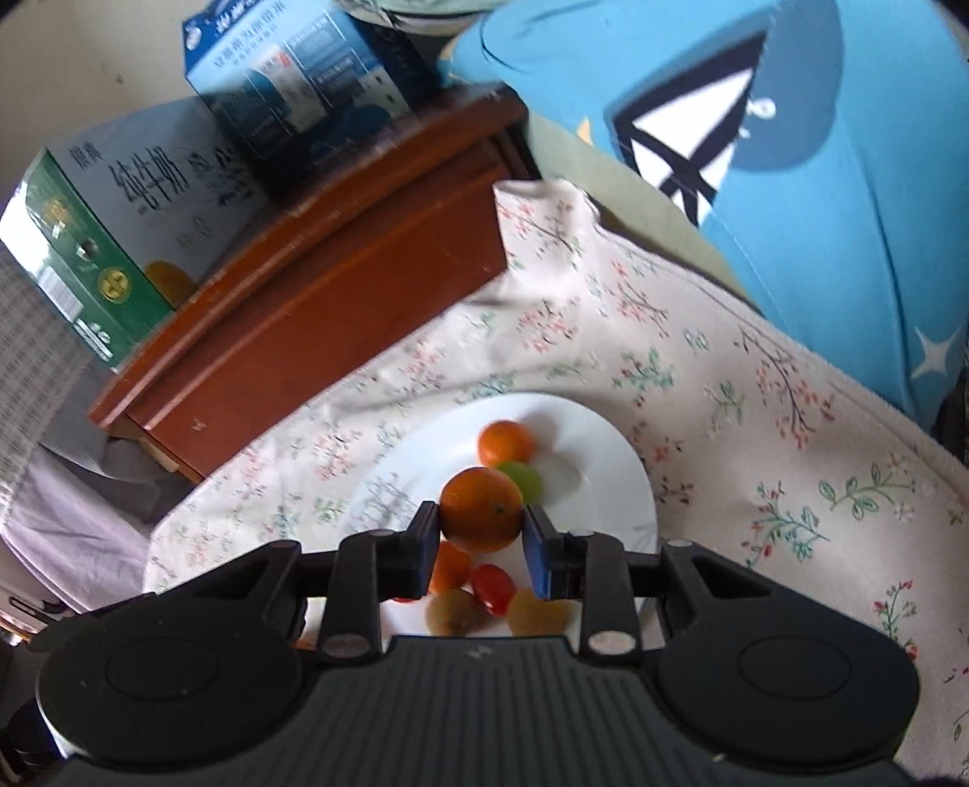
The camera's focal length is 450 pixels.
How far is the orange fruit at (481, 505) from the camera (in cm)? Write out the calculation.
Physical size ~ 2.9 cm
Opposite edges: (478, 466), (485, 553)
Apparent size = sqrt((485 - 478)**2 + (553 - 466)**2) = 87 px
Depth = focal length * physical size / apparent size = 450 * 2.9 / 87 = 15.0 cm
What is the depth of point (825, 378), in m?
0.123
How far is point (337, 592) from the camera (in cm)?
7.0
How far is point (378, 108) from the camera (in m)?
0.415
